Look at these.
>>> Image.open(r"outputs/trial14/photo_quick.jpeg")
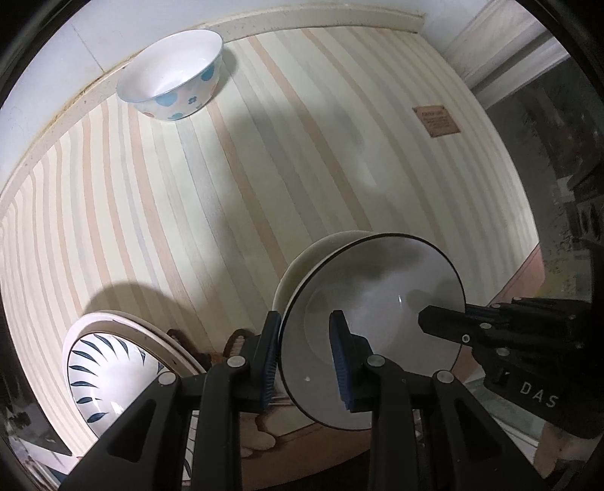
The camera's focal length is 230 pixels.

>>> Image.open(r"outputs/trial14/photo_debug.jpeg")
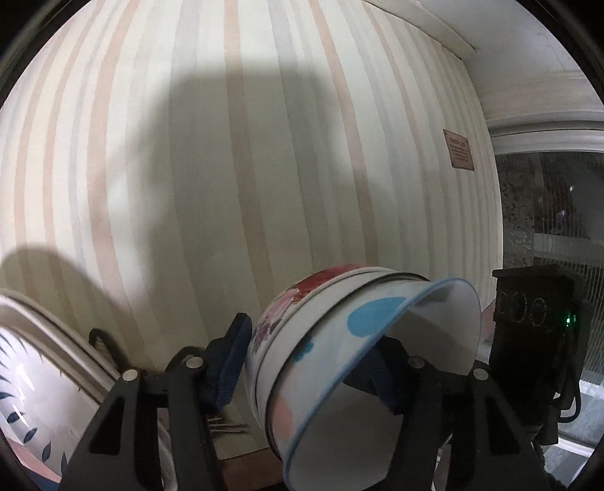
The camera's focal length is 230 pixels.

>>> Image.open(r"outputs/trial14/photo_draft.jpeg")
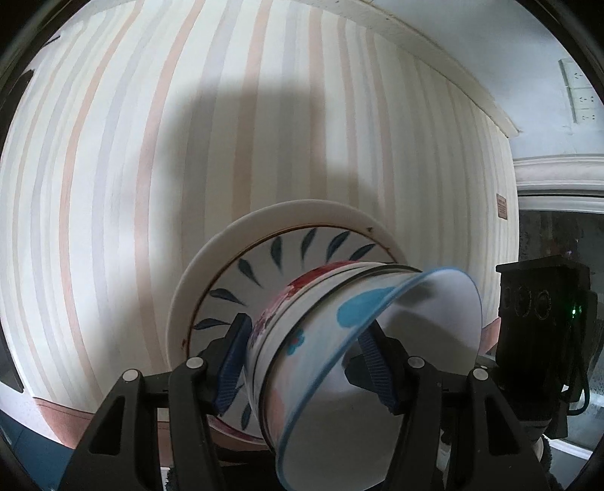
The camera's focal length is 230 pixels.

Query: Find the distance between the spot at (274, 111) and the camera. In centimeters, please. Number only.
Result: 16.2
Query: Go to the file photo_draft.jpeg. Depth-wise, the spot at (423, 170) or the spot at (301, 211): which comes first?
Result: spot at (301, 211)
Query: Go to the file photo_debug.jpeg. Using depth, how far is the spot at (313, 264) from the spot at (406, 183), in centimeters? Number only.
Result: 11.5
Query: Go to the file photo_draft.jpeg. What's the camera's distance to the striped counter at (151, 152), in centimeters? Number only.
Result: 12.9
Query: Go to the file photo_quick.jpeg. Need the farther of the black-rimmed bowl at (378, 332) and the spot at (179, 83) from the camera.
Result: spot at (179, 83)
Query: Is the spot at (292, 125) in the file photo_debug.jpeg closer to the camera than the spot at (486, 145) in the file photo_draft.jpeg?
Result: Yes
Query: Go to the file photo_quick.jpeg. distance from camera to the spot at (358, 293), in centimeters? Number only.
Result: 15.4
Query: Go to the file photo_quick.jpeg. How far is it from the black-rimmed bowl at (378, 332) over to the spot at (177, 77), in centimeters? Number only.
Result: 35.5
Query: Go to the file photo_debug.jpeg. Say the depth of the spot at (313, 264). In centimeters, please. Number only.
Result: 15.3
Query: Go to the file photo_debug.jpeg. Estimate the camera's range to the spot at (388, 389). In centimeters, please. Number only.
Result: 6.9
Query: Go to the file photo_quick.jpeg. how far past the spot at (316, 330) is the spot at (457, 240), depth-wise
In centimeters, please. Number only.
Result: 7.3
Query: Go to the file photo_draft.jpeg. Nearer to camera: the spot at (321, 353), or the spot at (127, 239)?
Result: spot at (321, 353)
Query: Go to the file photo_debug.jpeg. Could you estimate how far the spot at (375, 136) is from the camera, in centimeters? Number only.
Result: 16.5
